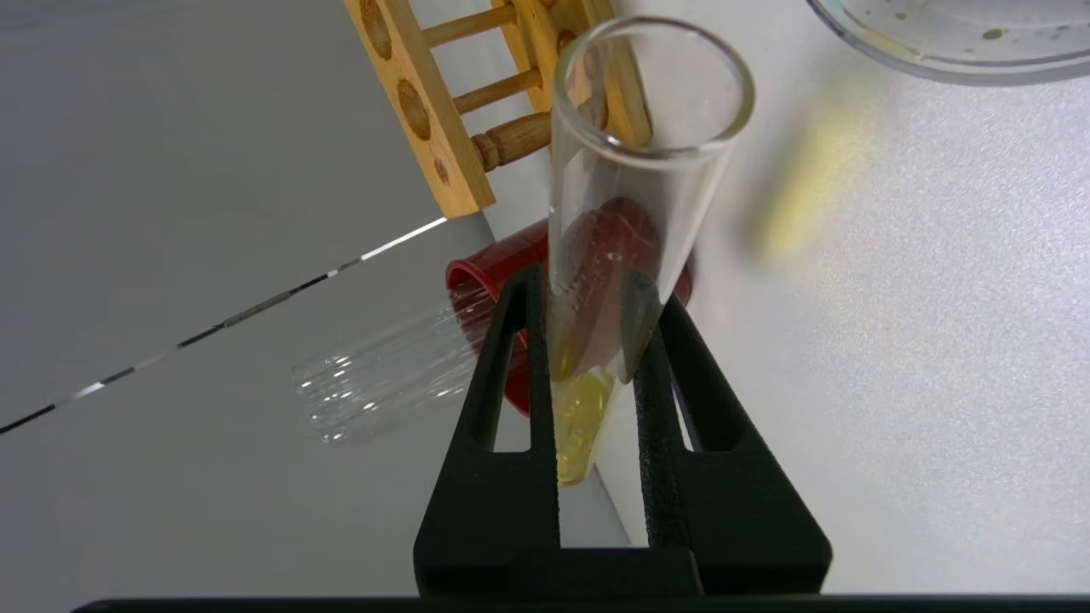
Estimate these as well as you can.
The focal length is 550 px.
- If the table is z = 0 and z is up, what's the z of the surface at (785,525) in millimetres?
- 120 mm
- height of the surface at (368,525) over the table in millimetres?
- 185 mm
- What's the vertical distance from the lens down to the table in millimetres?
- 158 mm
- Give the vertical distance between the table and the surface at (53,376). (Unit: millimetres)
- 287 mm
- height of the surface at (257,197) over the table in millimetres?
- 139 mm
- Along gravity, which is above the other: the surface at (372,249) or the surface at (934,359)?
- the surface at (372,249)
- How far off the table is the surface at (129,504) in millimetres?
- 295 mm
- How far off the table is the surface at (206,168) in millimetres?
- 157 mm
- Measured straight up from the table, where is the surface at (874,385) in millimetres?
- 0 mm
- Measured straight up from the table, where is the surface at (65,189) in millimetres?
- 228 mm
